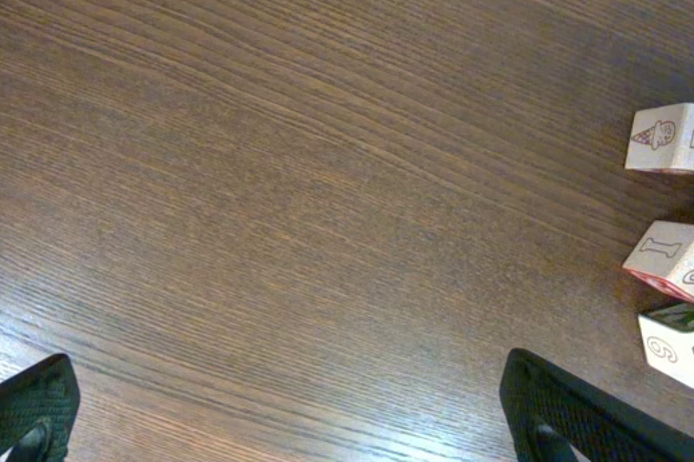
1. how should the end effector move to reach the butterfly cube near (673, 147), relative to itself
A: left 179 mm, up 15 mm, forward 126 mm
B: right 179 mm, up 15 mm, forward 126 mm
B
